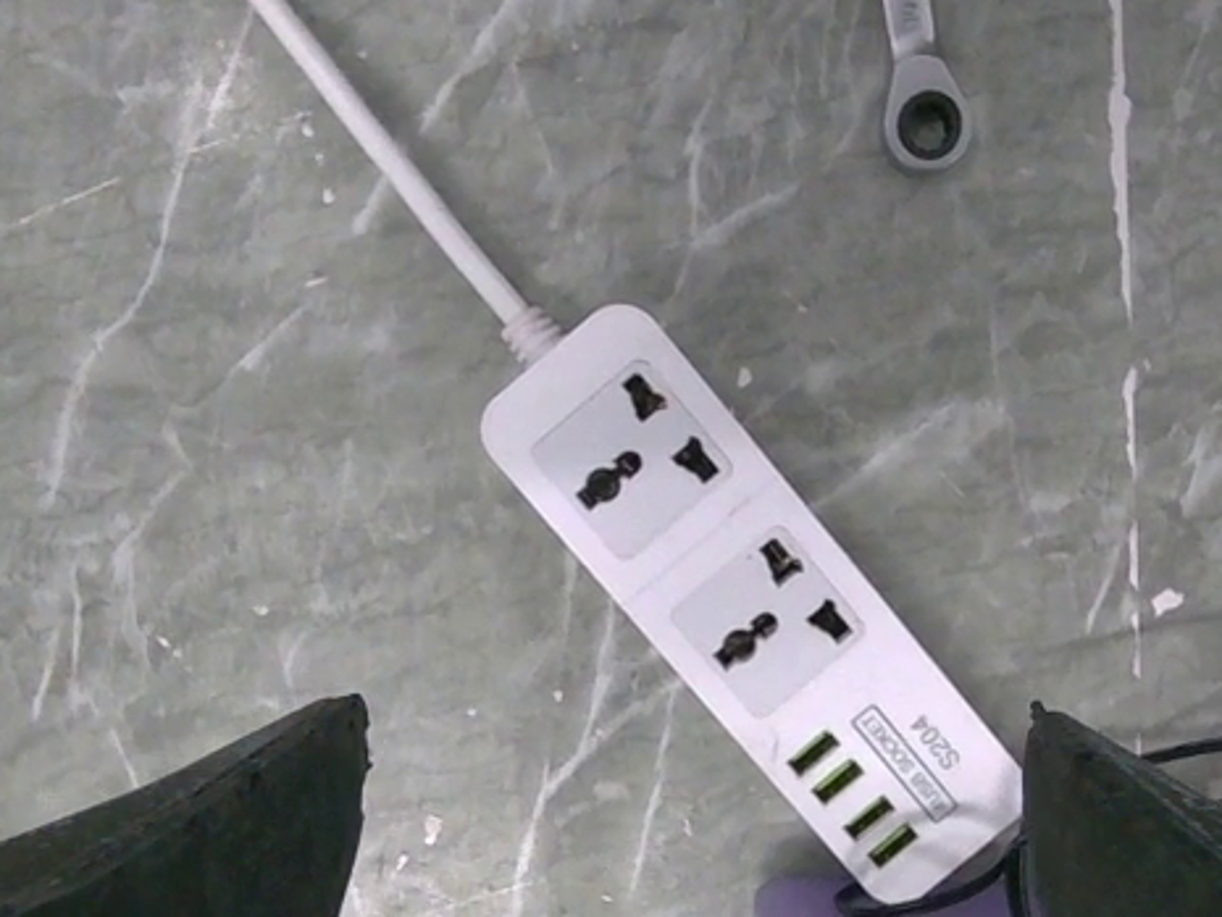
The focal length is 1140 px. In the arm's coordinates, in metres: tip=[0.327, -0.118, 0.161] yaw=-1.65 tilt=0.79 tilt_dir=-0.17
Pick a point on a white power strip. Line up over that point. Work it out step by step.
White power strip: pixel (745, 587)
Where the gripper would land: (668, 617)
Gap right in the picture ≈ 0.018 m
Gap up in the picture ≈ 0.006 m
Picture right, in the arm's axes = (cos(yaw), sin(yaw)) = (cos(-1.65), sin(-1.65)) = (-0.079, -0.997)
Picture up, in the arm's axes = (-sin(yaw), cos(yaw)) = (0.997, -0.079)
Move = gap right * picture right + gap up * picture up = 0.018 * (-0.079, -0.997) + 0.006 * (0.997, -0.079) = (0.005, -0.018) m
Goal = tip + move = (0.327, -0.118) + (0.005, -0.018) = (0.332, -0.136) m
Length of the move = sqrt(0.005^2 + (-0.018)^2) = 0.019 m
Lined up to begin with (within 0.02 m)? 0.019 < 0.02, so yes
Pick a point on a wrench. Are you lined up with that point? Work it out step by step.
Wrench: pixel (923, 74)
Where the gripper would land: (668, 617)
Gap right in the picture ≈ 0.062 m
Gap up in the picture ≈ 0.129 m
Picture right, in the arm's axes = (cos(yaw), sin(yaw)) = (cos(-1.65), sin(-1.65)) = (-0.079, -0.997)
Picture up, in the arm's axes = (-sin(yaw), cos(yaw)) = (0.997, -0.079)
Move = gap right * picture right + gap up * picture up = 0.062 * (-0.079, -0.997) + 0.129 * (0.997, -0.079) = (0.124, -0.072) m
Goal = tip + move = (0.327, -0.118) + (0.124, -0.072) = (0.451, -0.190) m
Length of the move = sqrt(0.124^2 + (-0.072)^2) = 0.143 m
Lined up (within 0.02 m)? 0.143 >= 0.02, so no
